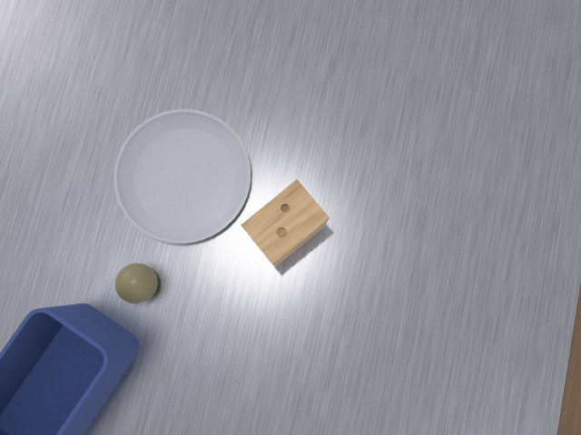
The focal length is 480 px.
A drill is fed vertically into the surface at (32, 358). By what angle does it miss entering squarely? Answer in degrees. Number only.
90
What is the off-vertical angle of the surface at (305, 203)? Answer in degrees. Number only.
90
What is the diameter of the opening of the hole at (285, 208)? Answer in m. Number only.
0.007
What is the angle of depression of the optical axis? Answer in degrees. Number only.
83
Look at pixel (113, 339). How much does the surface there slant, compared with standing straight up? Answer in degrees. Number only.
0
